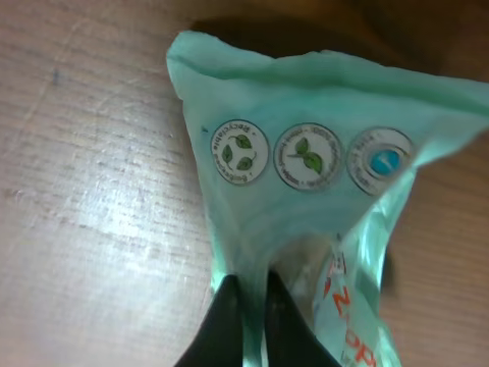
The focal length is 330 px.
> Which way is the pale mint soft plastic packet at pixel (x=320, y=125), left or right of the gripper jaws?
The pale mint soft plastic packet at pixel (x=320, y=125)? right.
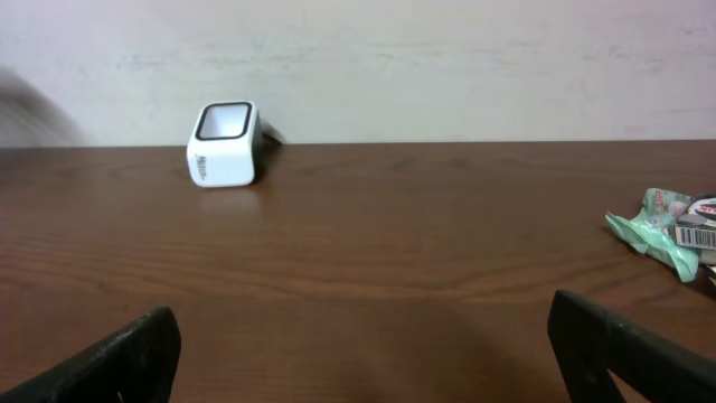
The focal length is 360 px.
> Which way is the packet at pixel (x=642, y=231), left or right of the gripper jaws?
The packet at pixel (x=642, y=231)? right.
